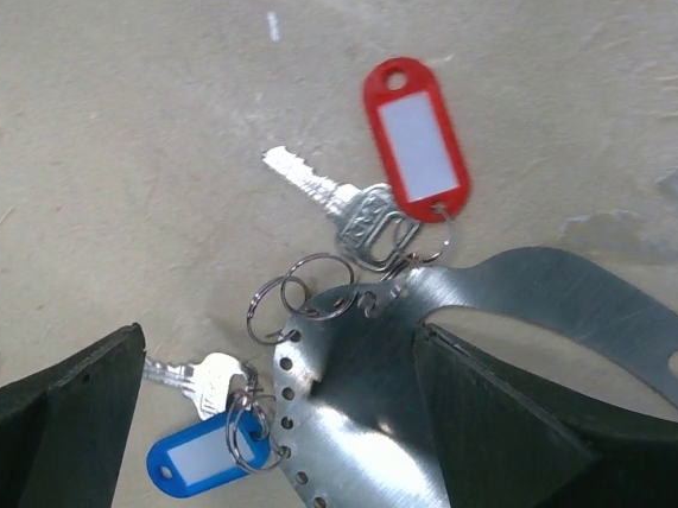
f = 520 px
Should a gripper that must stay clear of the red-tagged key @ (404, 101) avoid moving left from the silver key @ (201, 380), as seen by the camera?
Options: yes | no
no
Counting pixel columns from the left edge, does the silver key @ (201, 380) come after the middle column?
Options: yes | no
no
